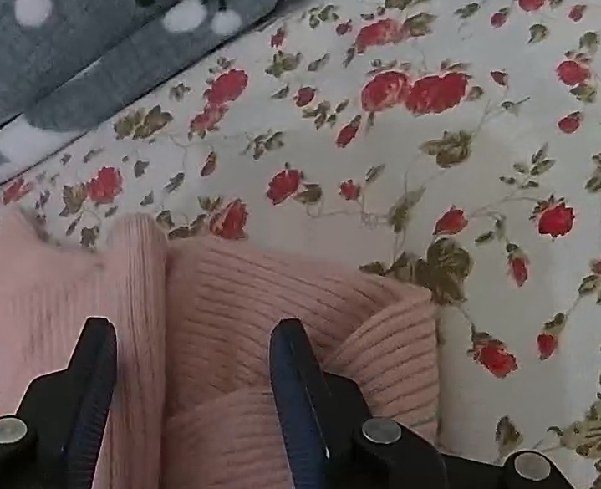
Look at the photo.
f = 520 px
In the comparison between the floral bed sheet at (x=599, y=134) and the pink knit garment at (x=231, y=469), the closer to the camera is the pink knit garment.
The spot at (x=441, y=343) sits 12.3 cm from the camera.
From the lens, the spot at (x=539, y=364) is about 10.9 cm away.
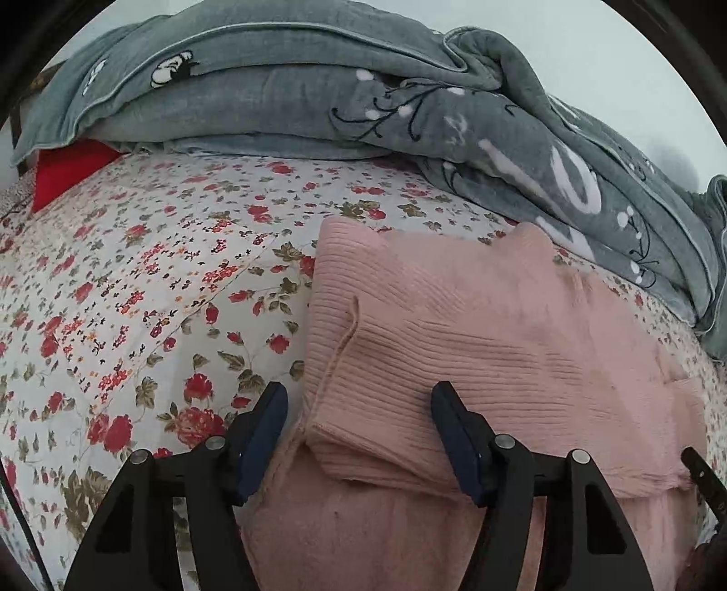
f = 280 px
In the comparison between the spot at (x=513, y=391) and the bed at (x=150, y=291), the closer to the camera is the spot at (x=513, y=391).
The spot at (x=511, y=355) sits 12.4 cm from the camera.
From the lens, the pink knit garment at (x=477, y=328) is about 14.1 cm away.
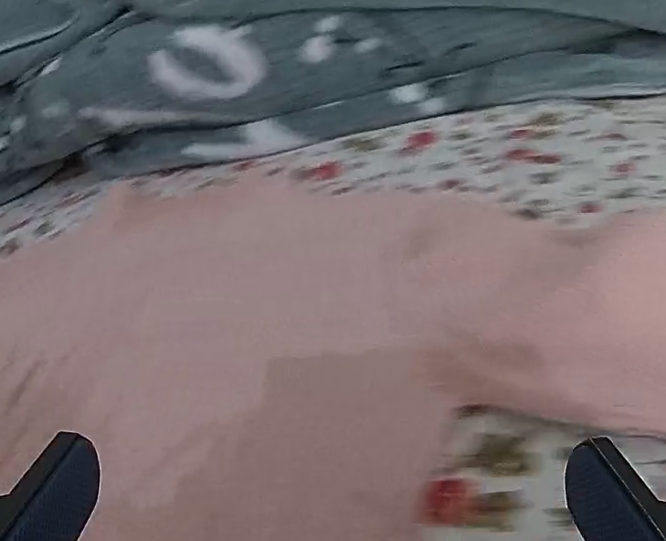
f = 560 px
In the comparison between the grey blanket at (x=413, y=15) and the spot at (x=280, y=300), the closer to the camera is the spot at (x=280, y=300).
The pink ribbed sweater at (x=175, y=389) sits 23.7 cm from the camera.
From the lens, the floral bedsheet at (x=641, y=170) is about 30.7 cm away.
